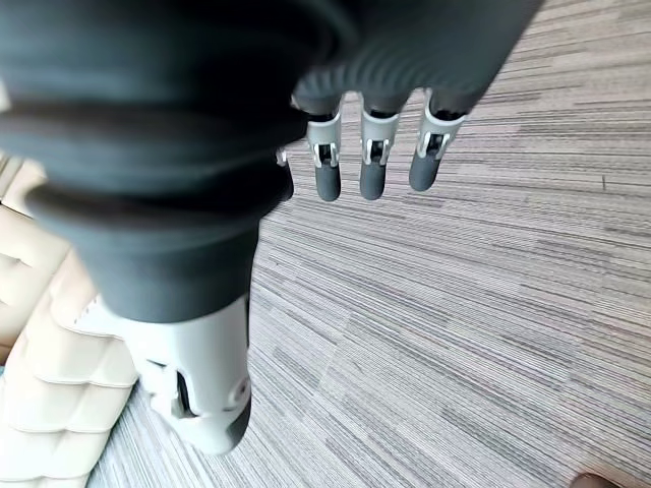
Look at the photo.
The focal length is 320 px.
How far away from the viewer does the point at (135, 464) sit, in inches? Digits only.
48.7

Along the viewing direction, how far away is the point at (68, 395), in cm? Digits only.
117.2

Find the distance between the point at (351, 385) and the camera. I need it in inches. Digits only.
29.8

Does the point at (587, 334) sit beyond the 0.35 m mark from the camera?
Yes

